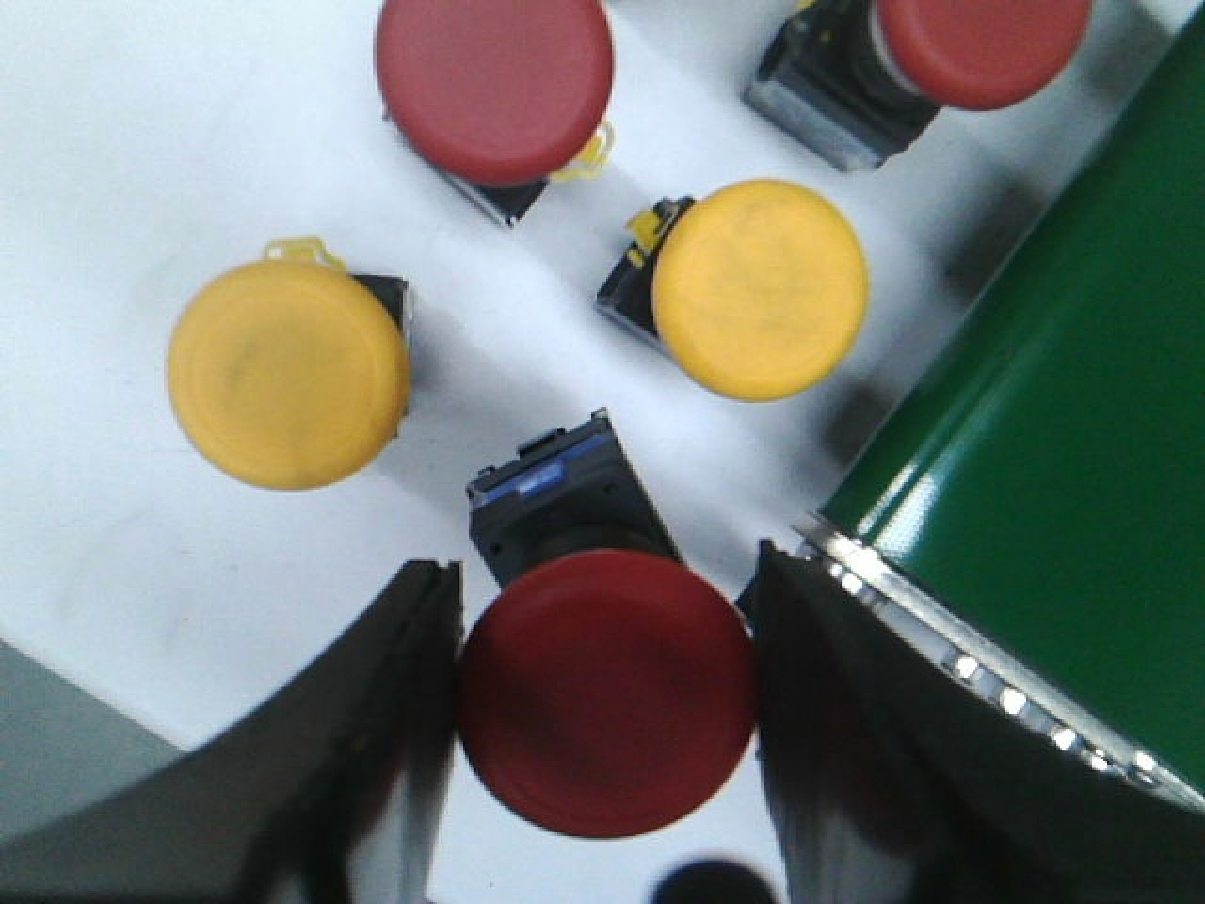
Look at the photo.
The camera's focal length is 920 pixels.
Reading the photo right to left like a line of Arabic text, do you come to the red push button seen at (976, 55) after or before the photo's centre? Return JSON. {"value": "before"}
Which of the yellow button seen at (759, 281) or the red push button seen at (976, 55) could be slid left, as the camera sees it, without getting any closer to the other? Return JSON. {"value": "the yellow button"}
